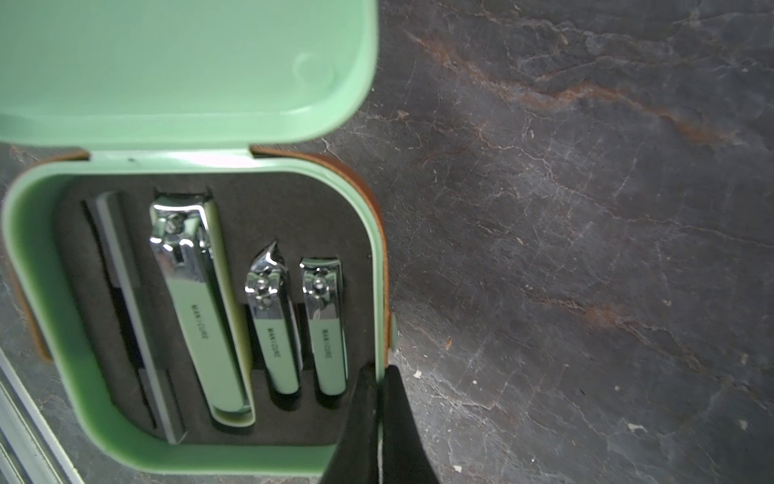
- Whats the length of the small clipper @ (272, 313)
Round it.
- That's around 2 inches.
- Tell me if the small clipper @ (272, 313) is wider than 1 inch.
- no
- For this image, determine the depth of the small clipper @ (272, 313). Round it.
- It's about 4 inches away.
